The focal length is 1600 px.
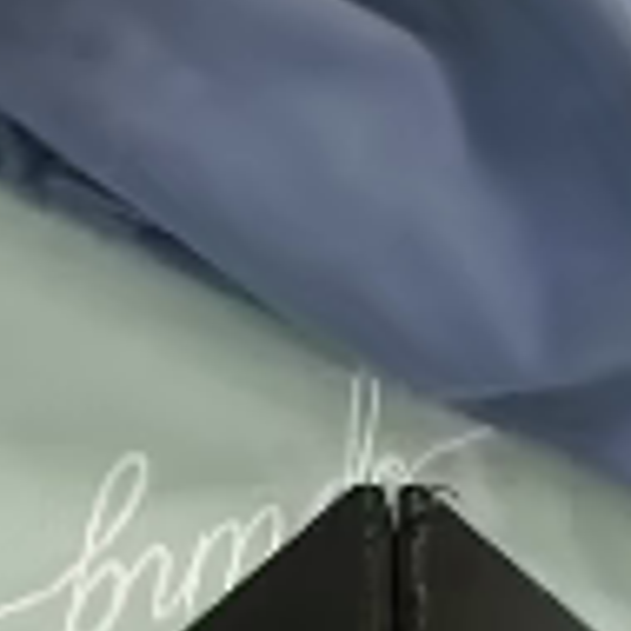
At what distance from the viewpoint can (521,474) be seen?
0.406m

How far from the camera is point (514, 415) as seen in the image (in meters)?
0.403

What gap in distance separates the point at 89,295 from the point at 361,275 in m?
0.067

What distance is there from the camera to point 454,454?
1.298 ft

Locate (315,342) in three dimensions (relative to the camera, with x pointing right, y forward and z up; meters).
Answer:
(0.000, 0.376, -0.006)

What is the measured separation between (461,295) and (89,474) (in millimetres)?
104

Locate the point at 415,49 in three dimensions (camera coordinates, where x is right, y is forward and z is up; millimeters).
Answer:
(24, 391, 65)

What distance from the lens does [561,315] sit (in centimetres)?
40.8

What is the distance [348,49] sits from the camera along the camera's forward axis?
38.0cm

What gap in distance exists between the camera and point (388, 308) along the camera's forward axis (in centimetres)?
38.0

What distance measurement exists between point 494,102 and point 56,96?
0.116m

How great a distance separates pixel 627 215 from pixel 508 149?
1.54 inches

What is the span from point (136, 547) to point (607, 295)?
0.143 metres

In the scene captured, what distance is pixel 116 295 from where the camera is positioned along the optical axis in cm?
35.0

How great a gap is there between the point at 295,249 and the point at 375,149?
34 millimetres

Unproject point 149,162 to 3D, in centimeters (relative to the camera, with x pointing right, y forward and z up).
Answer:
(-3.6, 35.2, 3.3)

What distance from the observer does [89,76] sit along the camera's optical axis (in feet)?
1.139

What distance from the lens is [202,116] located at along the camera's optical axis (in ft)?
1.176
